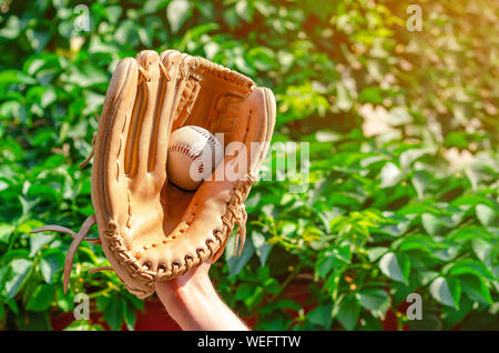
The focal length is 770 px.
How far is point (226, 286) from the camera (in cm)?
126.0
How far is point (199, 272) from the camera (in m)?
0.87
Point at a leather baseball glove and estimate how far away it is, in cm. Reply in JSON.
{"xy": [139, 165], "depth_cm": 85.7}
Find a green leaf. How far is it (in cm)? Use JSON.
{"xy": [471, 269], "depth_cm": 120.8}
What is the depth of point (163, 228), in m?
0.90
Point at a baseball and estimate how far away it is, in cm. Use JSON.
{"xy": [192, 157], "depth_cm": 89.1}
